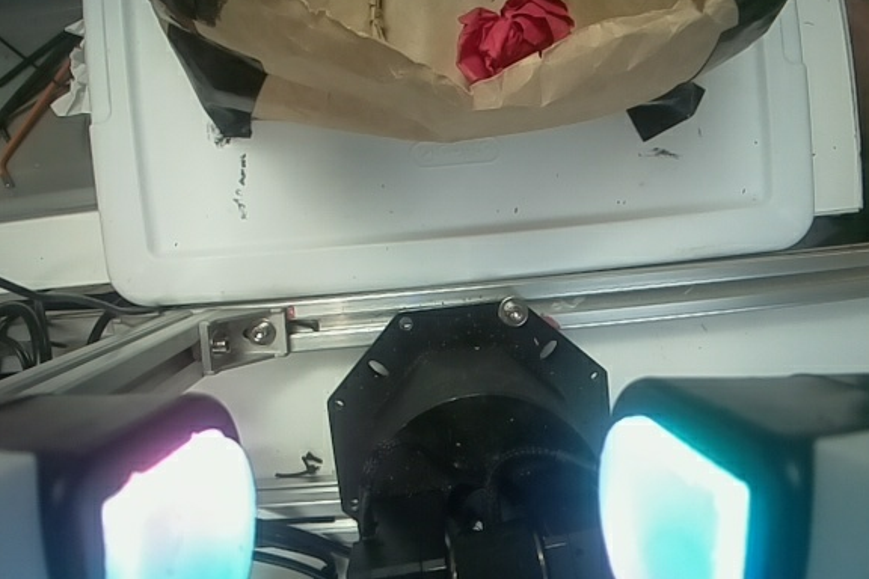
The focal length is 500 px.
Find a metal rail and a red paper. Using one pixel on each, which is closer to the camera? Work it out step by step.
Metal rail: pixel (356, 318), depth: about 29.6 cm
Red paper: pixel (510, 30), depth: about 24.0 cm
Comparison: 24.0 < 29.6
Closer to the camera: red paper
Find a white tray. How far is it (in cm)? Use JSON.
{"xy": [447, 205], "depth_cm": 28.3}
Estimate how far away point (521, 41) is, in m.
0.239
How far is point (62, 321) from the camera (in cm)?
33.3
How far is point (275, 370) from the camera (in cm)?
31.4
